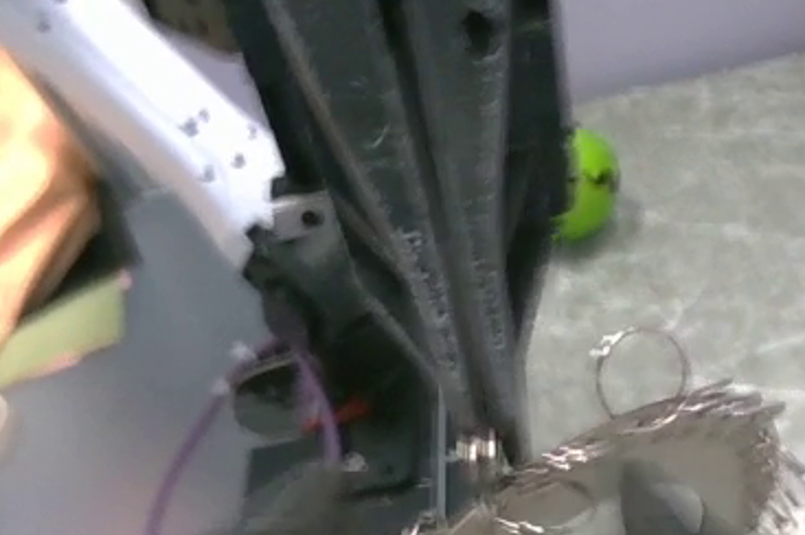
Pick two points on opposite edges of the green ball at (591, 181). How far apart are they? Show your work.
True size ≈ 6.9 cm
Opposite edges: (582, 237), (600, 136)
Size in pixels = √((600 − 582)² + (237 − 136)²) = 103 px
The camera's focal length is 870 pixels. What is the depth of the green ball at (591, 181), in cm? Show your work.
Distance = focal length × true size ÷ size in pixels = 870 × 6.9 ÷ 103 = 58.3 cm
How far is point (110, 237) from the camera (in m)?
0.756
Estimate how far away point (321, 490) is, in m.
0.128
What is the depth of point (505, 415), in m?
0.163
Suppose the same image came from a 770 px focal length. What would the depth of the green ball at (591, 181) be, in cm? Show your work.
Distance = focal length × true size ÷ size in pixels = 770 × 6.9 ÷ 103 = 51.6 cm
